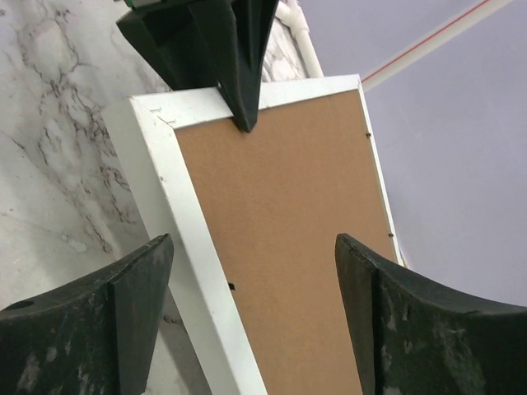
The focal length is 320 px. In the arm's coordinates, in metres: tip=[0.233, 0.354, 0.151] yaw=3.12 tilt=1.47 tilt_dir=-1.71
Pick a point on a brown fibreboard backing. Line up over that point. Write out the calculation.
Brown fibreboard backing: pixel (291, 184)
Where the gripper would land: (213, 259)
Gap right in the image: about 0.065 m
Gap up in the image: about 0.076 m
Image right, in the arm's axes = (cos(yaw), sin(yaw)) = (cos(3.12), sin(3.12)) = (-1.000, 0.022)
Image up, in the arm's axes = (-sin(yaw), cos(yaw)) = (-0.022, -1.000)
Move = gap right * image right + gap up * image up = 0.065 * (-1.000, 0.022) + 0.076 * (-0.022, -1.000) = (-0.067, -0.075) m
Goal = tip + move = (0.233, 0.354) + (-0.067, -0.075) = (0.166, 0.279) m
Length of the move = sqrt((-0.067)^2 + (-0.075)^2) = 0.101 m
Already lined up (within 0.02 m)? 0.101 >= 0.02, so no
